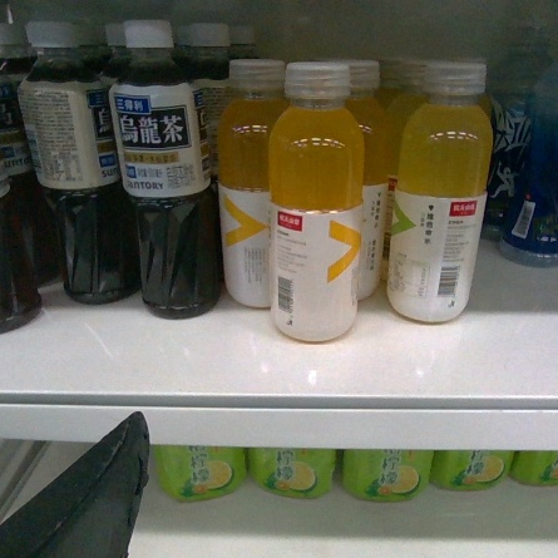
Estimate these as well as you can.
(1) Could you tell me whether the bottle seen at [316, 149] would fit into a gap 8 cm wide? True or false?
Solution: true
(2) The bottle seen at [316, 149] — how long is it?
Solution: ~18.5 cm
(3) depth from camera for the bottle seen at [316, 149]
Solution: ~31.2 cm
